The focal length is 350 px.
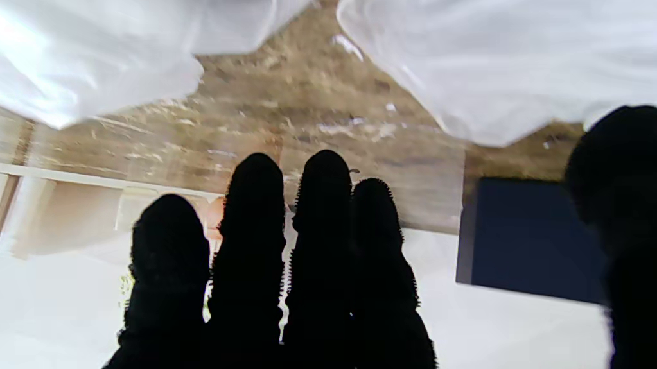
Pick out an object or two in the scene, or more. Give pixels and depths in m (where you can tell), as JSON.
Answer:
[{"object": "flat glove", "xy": [72, 40]}, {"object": "box", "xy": [529, 239], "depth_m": 0.231}, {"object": "crumpled glove", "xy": [522, 47], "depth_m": 0.118}]

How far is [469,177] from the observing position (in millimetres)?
259

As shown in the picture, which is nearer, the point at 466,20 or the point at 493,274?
the point at 466,20

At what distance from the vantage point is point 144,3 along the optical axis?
0.10 metres

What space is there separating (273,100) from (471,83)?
93 mm

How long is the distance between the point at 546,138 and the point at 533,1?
99mm

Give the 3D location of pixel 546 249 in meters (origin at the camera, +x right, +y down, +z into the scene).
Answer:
(0.138, 0.042, 0.227)

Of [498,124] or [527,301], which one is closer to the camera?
[498,124]

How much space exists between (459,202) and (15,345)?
734 mm

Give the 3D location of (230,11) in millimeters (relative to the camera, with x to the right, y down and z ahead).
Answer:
(-29, -51, 105)

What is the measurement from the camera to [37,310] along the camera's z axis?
0.56 m

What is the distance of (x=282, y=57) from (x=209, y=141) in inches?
5.74

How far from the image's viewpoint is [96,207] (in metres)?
0.60

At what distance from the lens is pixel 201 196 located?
0.58 m

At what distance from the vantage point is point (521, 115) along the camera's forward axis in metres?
0.16

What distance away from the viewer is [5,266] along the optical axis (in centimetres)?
58.5

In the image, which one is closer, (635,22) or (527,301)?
(635,22)

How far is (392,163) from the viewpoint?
25.6 centimetres
